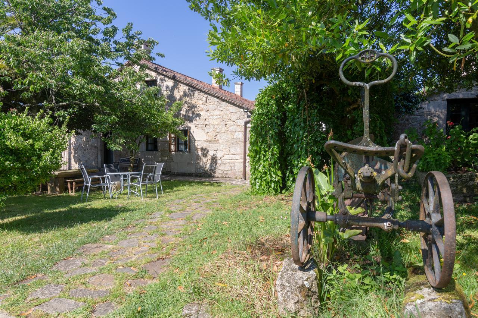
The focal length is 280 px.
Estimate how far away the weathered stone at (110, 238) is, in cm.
410.9
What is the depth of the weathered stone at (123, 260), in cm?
326.6
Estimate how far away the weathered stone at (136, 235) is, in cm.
423.8
